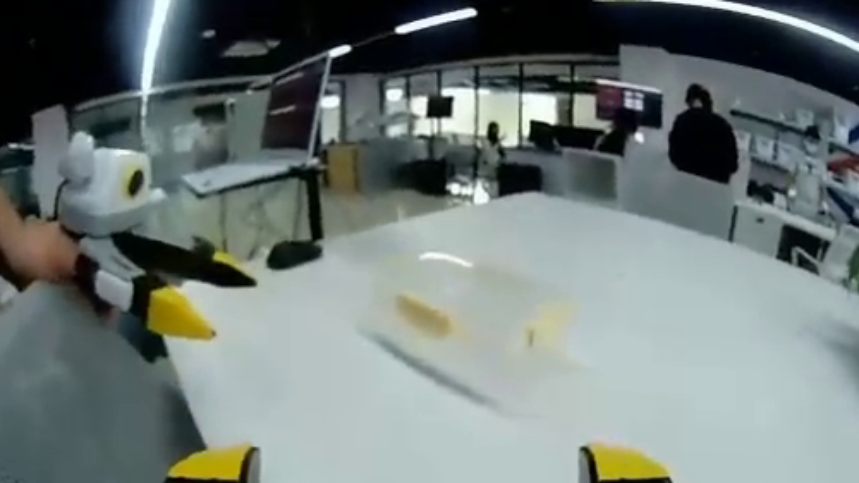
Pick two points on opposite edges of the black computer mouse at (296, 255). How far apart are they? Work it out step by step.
Actual size ≈ 9.0 cm
Endpoints: (268, 255), (320, 255)
Size in the image = 320 - 268 = 52 px
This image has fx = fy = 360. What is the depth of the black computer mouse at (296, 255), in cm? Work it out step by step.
Depth = focal length · actual size / size in the image = 360 · 9.0 / 52 = 62.3 cm
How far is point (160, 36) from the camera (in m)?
2.97
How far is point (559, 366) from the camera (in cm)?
33.9
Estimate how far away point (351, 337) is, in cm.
39.2
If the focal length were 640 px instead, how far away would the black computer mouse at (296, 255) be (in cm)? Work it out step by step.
Depth = focal length · actual size / size in the image = 640 · 9.0 / 52 = 110.8 cm
